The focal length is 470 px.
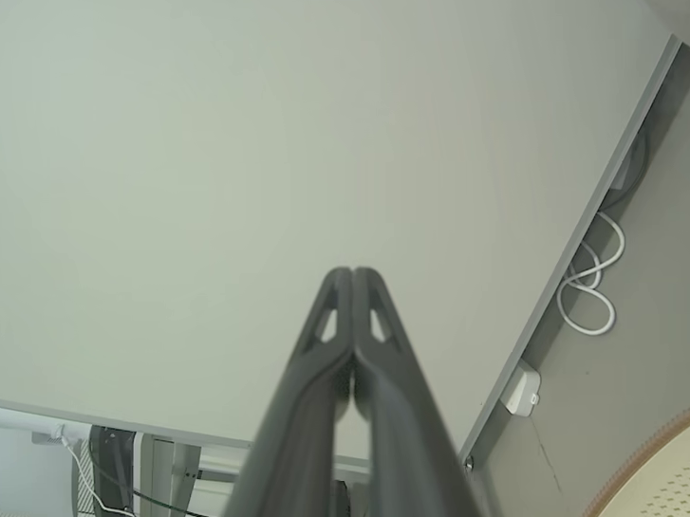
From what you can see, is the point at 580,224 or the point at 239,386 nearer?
the point at 580,224

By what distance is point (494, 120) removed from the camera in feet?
2.130

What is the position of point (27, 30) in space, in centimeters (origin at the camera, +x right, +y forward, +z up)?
(-40.4, 58.3, 29.0)

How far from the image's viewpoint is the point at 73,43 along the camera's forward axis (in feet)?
1.944

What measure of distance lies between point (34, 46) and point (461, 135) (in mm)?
579

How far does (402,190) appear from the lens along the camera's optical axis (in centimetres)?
69.7

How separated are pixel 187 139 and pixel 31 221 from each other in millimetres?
285

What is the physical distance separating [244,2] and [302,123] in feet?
0.540

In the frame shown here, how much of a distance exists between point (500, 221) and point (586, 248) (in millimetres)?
211

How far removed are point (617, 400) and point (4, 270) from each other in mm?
984

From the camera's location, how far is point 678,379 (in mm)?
580

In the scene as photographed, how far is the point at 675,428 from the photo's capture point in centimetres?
40.0

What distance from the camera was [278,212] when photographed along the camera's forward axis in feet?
2.337

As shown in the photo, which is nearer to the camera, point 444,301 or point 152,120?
point 152,120

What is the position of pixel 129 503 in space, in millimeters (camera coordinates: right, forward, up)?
(-562, 1201, -638)

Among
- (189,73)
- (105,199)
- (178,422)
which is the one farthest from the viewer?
(178,422)

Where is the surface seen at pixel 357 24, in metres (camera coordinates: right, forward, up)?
(0.015, 0.589, 0.301)

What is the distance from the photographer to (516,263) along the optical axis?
76.2 centimetres

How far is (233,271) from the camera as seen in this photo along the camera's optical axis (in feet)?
2.495

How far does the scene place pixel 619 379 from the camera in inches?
26.84

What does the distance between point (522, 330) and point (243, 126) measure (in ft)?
1.936

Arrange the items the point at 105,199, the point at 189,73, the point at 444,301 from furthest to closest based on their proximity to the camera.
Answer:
the point at 444,301 > the point at 105,199 > the point at 189,73

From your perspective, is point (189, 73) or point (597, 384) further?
point (597, 384)
